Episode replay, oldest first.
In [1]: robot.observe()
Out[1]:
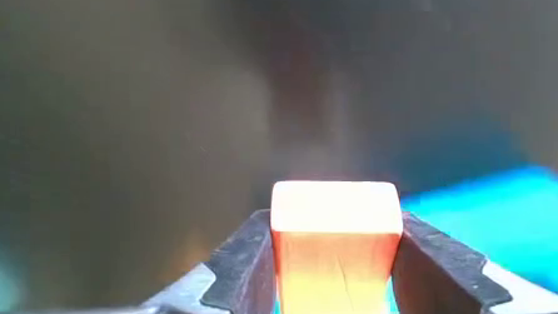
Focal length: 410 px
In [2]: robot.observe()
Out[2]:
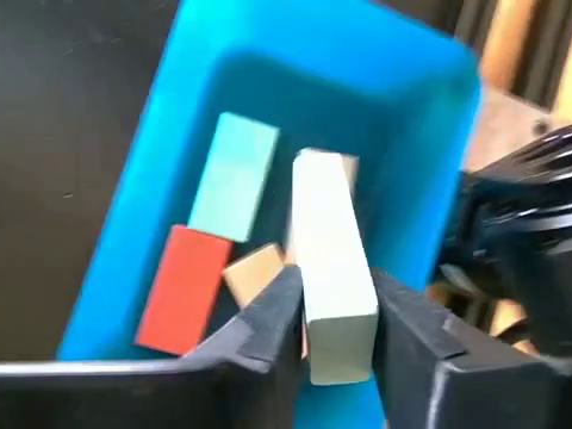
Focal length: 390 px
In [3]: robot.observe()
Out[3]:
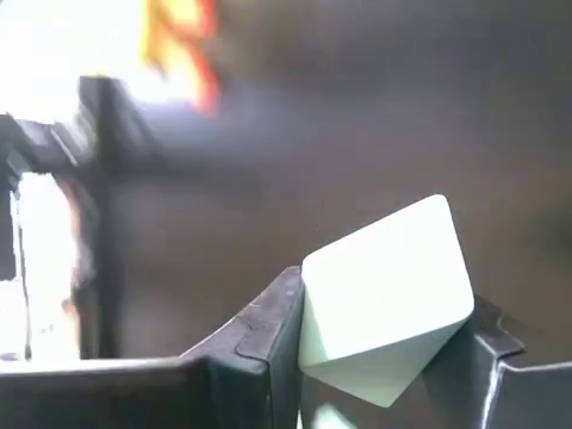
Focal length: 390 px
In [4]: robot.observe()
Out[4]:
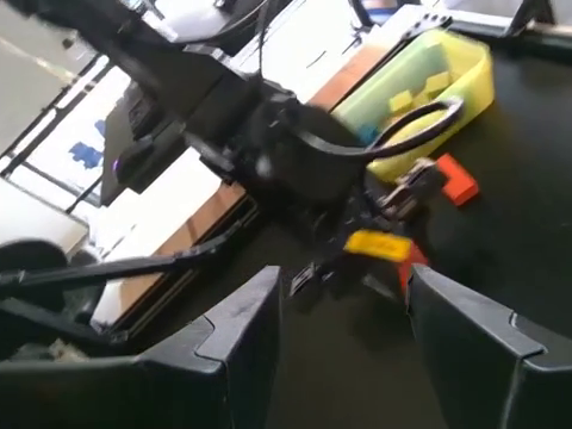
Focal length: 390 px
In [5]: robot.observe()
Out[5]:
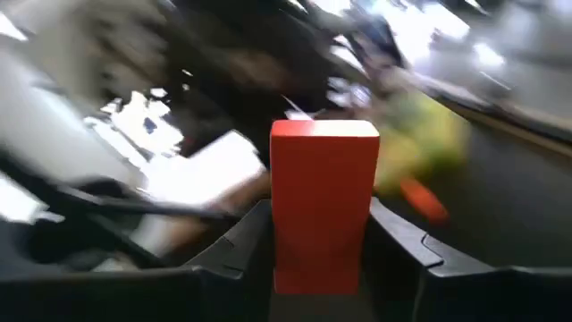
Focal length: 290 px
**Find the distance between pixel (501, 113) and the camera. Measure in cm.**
About 52.5cm

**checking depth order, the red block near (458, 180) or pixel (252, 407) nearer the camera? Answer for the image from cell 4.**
Pixel (252, 407)

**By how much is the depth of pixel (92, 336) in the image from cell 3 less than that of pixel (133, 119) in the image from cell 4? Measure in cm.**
46.6cm

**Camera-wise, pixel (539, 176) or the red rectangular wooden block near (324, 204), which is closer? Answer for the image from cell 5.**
The red rectangular wooden block near (324, 204)

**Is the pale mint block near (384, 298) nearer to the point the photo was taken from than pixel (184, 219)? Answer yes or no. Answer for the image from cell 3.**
Yes

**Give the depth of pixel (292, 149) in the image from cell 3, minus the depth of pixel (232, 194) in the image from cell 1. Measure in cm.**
8.0cm

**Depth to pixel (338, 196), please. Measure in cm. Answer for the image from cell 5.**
About 8.8cm

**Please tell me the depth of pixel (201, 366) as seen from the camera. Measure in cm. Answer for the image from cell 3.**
About 3.8cm

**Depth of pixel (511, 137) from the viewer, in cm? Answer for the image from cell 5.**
About 48.9cm

